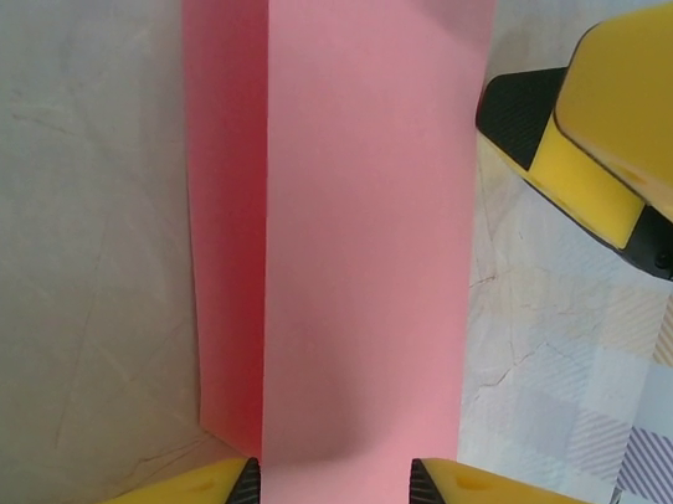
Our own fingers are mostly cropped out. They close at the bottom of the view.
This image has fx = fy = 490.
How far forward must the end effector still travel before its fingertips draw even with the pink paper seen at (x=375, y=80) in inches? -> 2 in
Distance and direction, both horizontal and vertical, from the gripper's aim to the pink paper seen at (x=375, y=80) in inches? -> Right: 0 in, up: 3 in
